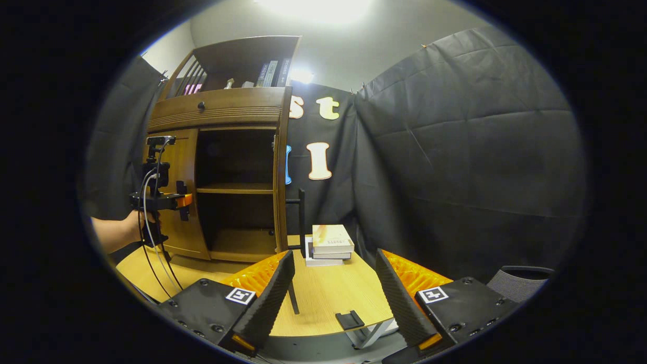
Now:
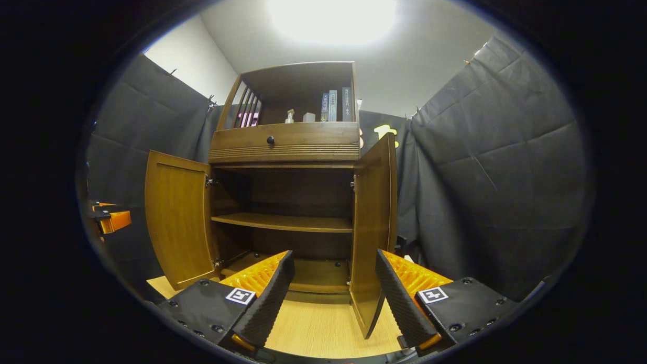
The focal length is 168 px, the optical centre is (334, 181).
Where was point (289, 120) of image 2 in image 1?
[227, 88]
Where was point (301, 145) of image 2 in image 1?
[228, 109]
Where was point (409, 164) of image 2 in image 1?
[348, 135]
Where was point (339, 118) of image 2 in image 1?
[272, 85]
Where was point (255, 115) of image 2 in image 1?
[198, 86]
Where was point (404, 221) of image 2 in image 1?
[341, 191]
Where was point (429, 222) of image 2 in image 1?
[365, 193]
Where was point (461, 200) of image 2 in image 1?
[395, 171]
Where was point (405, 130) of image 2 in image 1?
[348, 103]
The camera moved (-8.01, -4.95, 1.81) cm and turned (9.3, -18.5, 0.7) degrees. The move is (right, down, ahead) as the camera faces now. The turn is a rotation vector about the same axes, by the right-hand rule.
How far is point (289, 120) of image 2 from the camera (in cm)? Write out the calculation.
Match in image 1: (227, 88)
Lens distortion: too large to triangulate
Depth by eye ≈ 77.2 cm
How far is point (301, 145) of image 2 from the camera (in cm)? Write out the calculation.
Match in image 1: (228, 109)
Lens distortion: too large to triangulate
Depth by eye ≈ 50.3 cm
